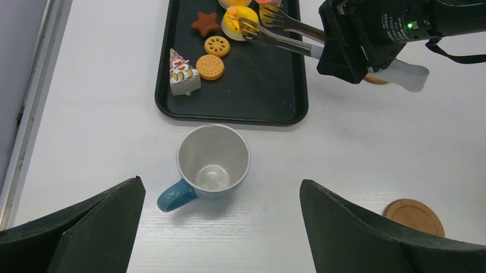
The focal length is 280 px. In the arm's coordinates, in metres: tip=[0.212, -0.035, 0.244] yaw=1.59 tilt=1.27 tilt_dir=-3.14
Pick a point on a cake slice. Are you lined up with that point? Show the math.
Cake slice: at (180, 80)
Spot straight below the gripper: (216, 231)
Gap right in the picture ≈ -0.061 m
Gap up in the picture ≈ 0.215 m
Picture right, in the arm's axes = (cos(yaw), sin(yaw)) = (cos(1.59), sin(1.59)) = (-0.019, 1.000)
Picture up, in the arm's axes = (-sin(yaw), cos(yaw)) = (-1.000, -0.019)
Move = gap right × picture right + gap up × picture up = -0.061 × (-0.019, 1.000) + 0.215 × (-1.000, -0.019) = (-0.214, -0.065) m
Target = tip + move = (0.212, -0.035) + (-0.214, -0.065) = (-0.002, -0.100) m
Length of the move = √((-0.214)² + (-0.065)²) = 0.224 m
Lined up (within 0.02 m)? 0.224 ≥ 0.02, so no
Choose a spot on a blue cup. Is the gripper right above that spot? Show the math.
Blue cup: at (212, 159)
Spot straight below the gripper: (216, 231)
Gap right in the picture ≈ -0.008 m
Gap up in the picture ≈ 0.093 m
Picture right, in the arm's axes = (cos(yaw), sin(yaw)) = (cos(1.59), sin(1.59)) = (-0.019, 1.000)
Picture up, in the arm's axes = (-sin(yaw), cos(yaw)) = (-1.000, -0.019)
Move = gap right × picture right + gap up × picture up = -0.008 × (-0.019, 1.000) + 0.093 × (-1.000, -0.019) = (-0.093, -0.010) m
Target = tip + move = (0.212, -0.035) + (-0.093, -0.010) = (0.119, -0.045) m
Length of the move = √((-0.093)² + (-0.010)²) = 0.094 m
Lined up (within 0.02 m)? 0.094 ≥ 0.02, so no
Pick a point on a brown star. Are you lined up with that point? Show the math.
Brown star: at (206, 23)
Spot straight below the gripper: (216, 231)
Gap right in the picture ≈ -0.029 m
Gap up in the picture ≈ 0.354 m
Picture right, in the arm's axes = (cos(yaw), sin(yaw)) = (cos(1.59), sin(1.59)) = (-0.019, 1.000)
Picture up, in the arm's axes = (-sin(yaw), cos(yaw)) = (-1.000, -0.019)
Move = gap right × picture right + gap up × picture up = -0.029 × (-0.019, 1.000) + 0.354 × (-1.000, -0.019) = (-0.353, -0.036) m
Target = tip + move = (0.212, -0.035) + (-0.353, -0.036) = (-0.141, -0.071) m
Length of the move = √((-0.353)² + (-0.036)²) = 0.355 m
Lined up (within 0.02 m)? 0.355 ≥ 0.02, so no
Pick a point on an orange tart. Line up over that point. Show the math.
Orange tart: at (235, 23)
Spot straight below the gripper: (216, 231)
Gap right in the picture ≈ 0.021 m
Gap up in the picture ≈ 0.344 m
Picture right, in the arm's axes = (cos(yaw), sin(yaw)) = (cos(1.59), sin(1.59)) = (-0.019, 1.000)
Picture up, in the arm's axes = (-sin(yaw), cos(yaw)) = (-1.000, -0.019)
Move = gap right × picture right + gap up × picture up = 0.021 × (-0.019, 1.000) + 0.344 × (-1.000, -0.019) = (-0.344, 0.014) m
Target = tip + move = (0.212, -0.035) + (-0.344, 0.014) = (-0.132, -0.021) m
Length of the move = √((-0.344)² + 0.014²) = 0.344 m
Lined up before the move (within 0.02 m)? 0.344 ≥ 0.02, so no
